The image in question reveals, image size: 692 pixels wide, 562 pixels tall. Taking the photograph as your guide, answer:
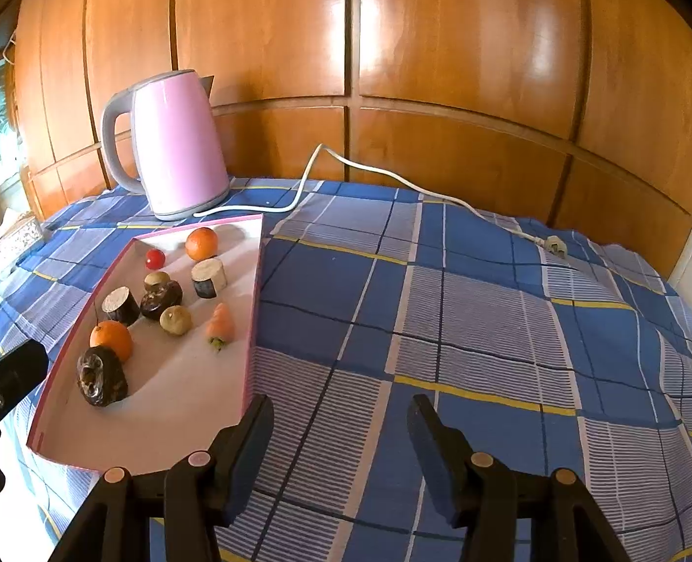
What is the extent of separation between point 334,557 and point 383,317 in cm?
19.8

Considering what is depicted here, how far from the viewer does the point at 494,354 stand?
0.770 ft

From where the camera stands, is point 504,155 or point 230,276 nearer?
point 230,276

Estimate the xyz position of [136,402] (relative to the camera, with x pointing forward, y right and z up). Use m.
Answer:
(0.175, -0.159, -0.087)

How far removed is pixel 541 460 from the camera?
0.152 m

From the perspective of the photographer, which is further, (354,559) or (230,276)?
(230,276)

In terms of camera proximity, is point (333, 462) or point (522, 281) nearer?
point (333, 462)

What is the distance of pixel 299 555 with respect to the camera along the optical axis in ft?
0.354

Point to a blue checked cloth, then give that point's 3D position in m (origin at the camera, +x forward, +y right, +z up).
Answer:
(494, 321), at (0.269, 0.145, -0.036)

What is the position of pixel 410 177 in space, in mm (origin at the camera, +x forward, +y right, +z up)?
(506, 113, 185)

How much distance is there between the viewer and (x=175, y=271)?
0.308m

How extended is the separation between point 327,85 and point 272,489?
552 millimetres

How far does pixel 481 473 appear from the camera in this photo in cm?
6.2

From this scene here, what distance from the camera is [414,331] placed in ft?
0.834

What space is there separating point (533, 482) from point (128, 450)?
0.228m

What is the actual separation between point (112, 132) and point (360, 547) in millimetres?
582

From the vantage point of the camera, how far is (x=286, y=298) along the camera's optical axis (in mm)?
279

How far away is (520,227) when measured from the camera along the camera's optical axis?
438 mm
